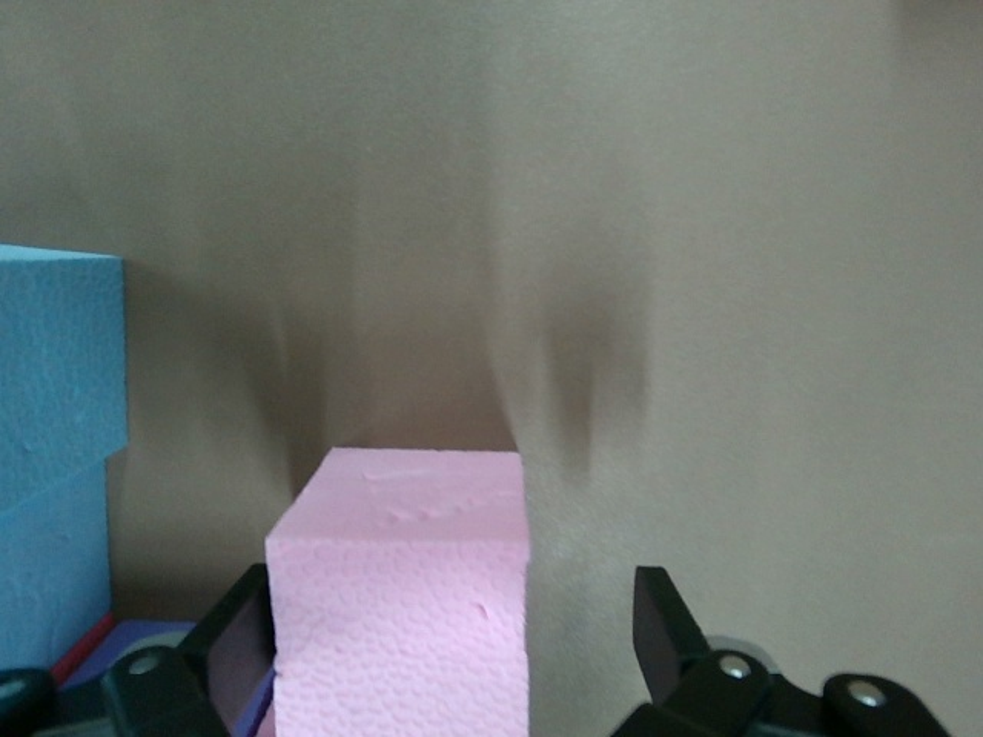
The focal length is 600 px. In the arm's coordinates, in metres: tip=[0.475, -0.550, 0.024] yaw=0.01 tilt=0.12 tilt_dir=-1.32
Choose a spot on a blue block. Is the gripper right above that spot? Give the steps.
Blue block: pixel (54, 415)
Where the gripper would land: (459, 600)
Gap right in the image ≈ -0.101 m
Gap up in the image ≈ 0.055 m
Image right, in the arm's axes = (cos(yaw), sin(yaw)) = (cos(0.01), sin(0.01)) = (1.000, 0.010)
Image up, in the arm's axes = (-sin(yaw), cos(yaw)) = (-0.010, 1.000)
Move = gap right * image right + gap up * image up = -0.101 * (1.000, 0.010) + 0.055 * (-0.010, 1.000) = (-0.102, 0.054) m
New position = tip + move = (0.475, -0.550) + (-0.102, 0.054) = (0.373, -0.496) m
Distance to move = sqrt((-0.102)^2 + 0.054^2) = 0.115 m
Lined up (within 0.02 m)? 0.115 >= 0.02, so no
